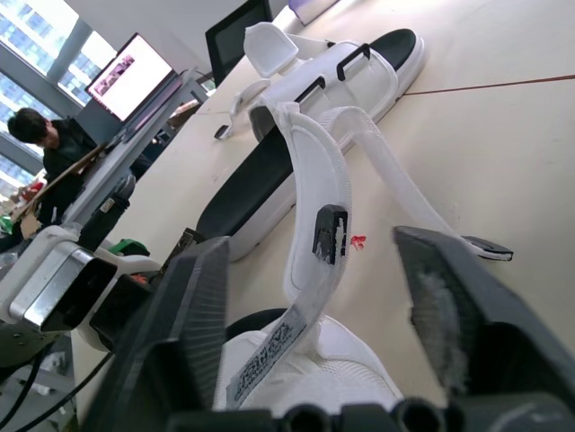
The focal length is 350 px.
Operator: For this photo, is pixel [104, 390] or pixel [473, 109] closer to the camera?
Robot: pixel [104, 390]
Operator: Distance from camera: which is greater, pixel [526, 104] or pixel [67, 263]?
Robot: pixel [526, 104]
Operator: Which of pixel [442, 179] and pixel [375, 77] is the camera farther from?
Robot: pixel [375, 77]
